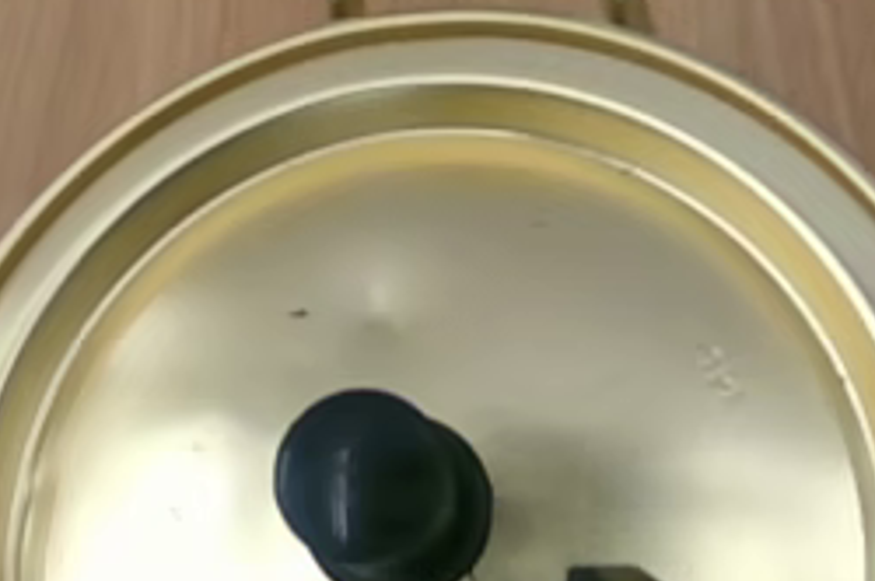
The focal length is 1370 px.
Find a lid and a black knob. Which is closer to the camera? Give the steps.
Lid: at (425, 316), depth ≈ 21.1 cm
Black knob: at (386, 495), depth ≈ 17.6 cm
Comparison: 17.6 < 21.1
Closer to the camera: black knob
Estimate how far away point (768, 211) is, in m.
0.206
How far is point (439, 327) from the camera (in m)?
0.210
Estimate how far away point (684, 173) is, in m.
0.212
